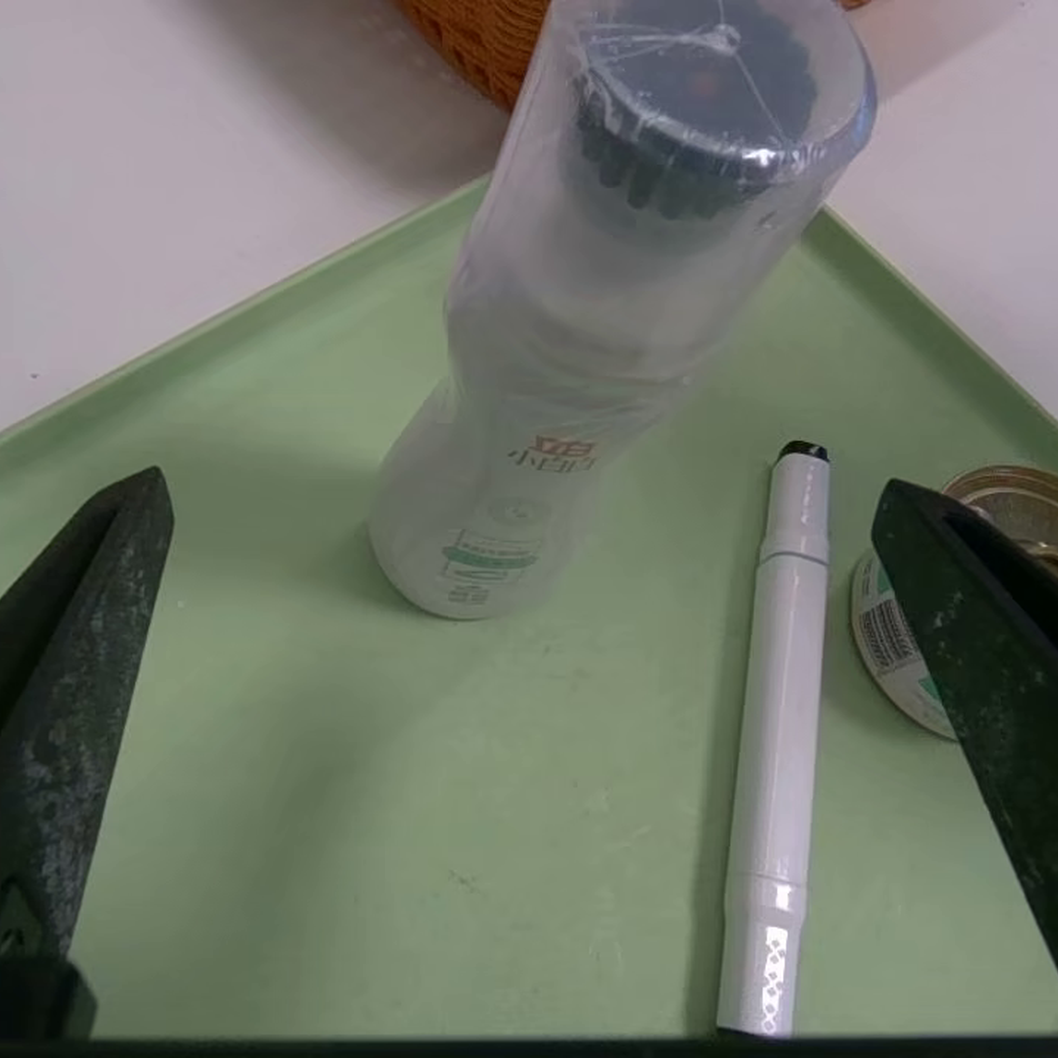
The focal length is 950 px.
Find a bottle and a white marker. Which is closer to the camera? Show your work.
Bottle: at (692, 119), depth ≈ 9.9 cm
White marker: at (764, 898), depth ≈ 20.5 cm
Depths: 9.9 < 20.5
Answer: bottle
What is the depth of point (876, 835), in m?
0.229
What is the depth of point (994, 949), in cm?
22.2
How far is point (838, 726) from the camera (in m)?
0.239
